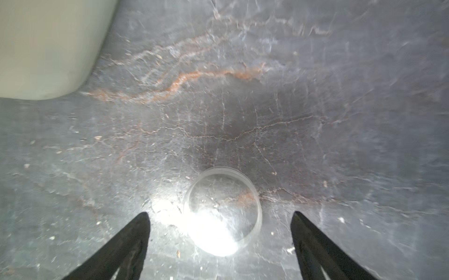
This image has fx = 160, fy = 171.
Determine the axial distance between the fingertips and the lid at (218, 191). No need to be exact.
The lid at (218, 191) lies ahead of the gripper tips, along the gripper axis, by 0.04 meters.
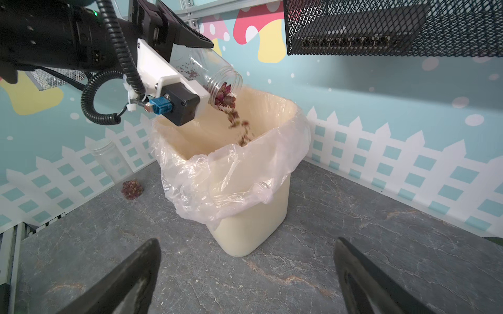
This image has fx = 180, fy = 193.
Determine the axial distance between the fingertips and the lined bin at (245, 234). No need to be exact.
The lined bin at (245, 234) lies ahead of the gripper tips, along the gripper axis, by 0.16 meters.
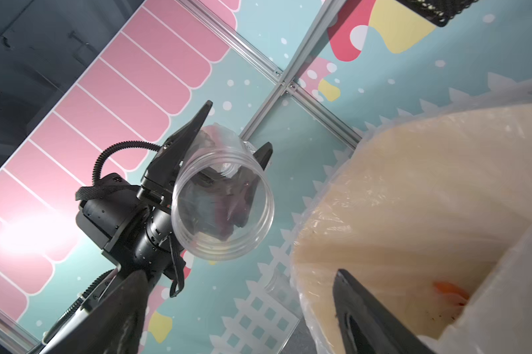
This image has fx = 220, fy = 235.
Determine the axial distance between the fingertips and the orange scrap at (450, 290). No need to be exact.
The orange scrap at (450, 290) lies ahead of the gripper tips, along the gripper axis, by 0.13 meters.
